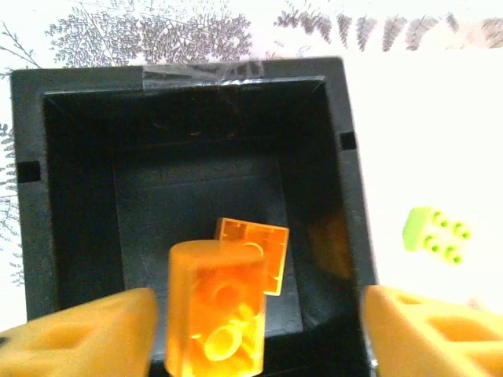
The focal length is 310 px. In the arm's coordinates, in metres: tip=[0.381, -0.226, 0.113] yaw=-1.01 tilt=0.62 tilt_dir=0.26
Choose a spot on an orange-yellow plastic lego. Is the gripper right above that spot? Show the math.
Orange-yellow plastic lego: at (217, 276)
Where the gripper would land: (257, 297)
Gap right in the picture ≈ -0.013 m
Gap up in the picture ≈ 0.007 m
Picture right, in the arm's axes = (cos(yaw), sin(yaw)) = (cos(-1.01), sin(-1.01)) = (0.532, -0.847)
Picture up, in the arm's axes = (-sin(yaw), cos(yaw)) = (0.847, 0.532)
Move = gap right × picture right + gap up × picture up = -0.013 × (0.532, -0.847) + 0.007 × (0.847, 0.532) = (-0.001, 0.015) m
New position = tip + move = (0.381, -0.226) + (-0.001, 0.015) = (0.380, -0.211) m
Distance to move = √((-0.001)² + 0.015²) = 0.015 m
Lined up (within 0.02 m)? 0.015 < 0.02, so yes
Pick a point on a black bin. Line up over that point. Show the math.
Black bin: at (135, 156)
Where the gripper would land: (257, 297)
Gap right in the picture ≈ -0.054 m
Gap up in the picture ≈ 0.065 m
Picture right, in the arm's axes = (cos(yaw), sin(yaw)) = (cos(-1.01), sin(-1.01)) = (0.532, -0.847)
Picture up, in the arm's axes = (-sin(yaw), cos(yaw)) = (0.847, 0.532)
Move = gap right × picture right + gap up × picture up = -0.054 × (0.532, -0.847) + 0.065 × (0.847, 0.532) = (0.026, 0.080) m
New position = tip + move = (0.381, -0.226) + (0.026, 0.080) = (0.407, -0.146) m
Distance to move = √(0.026² + 0.080²) = 0.084 m
Already lined up (within 0.02 m)? 0.084 ≥ 0.02, so no
